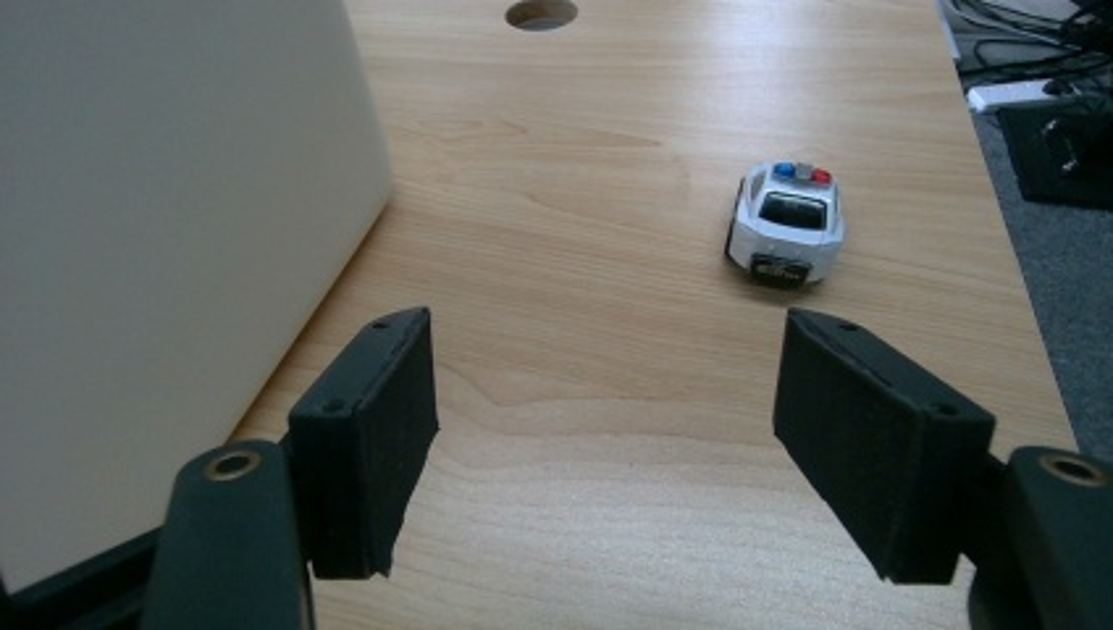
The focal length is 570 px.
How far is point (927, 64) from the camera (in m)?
0.32
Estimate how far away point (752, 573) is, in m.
0.17
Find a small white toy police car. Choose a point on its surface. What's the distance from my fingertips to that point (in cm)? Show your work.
Where the fingertips would meet: pixel (600, 347), depth ~ 11.2 cm
Small white toy police car: pixel (786, 227), depth ~ 21.2 cm
Ahead = object depth - fingertip depth = 21.2 - 11.2 = 10.0 cm
Right of the fingertips ~ 7.7 cm
Down from the fingertips ~ -3.9 cm
Distance = sqrt(ahead**2 + right**2 + down**2) = sqrt(10.0**2 + 7.7**2 + (-3.9)**2) = 13.2 cm
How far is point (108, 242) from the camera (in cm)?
13.9
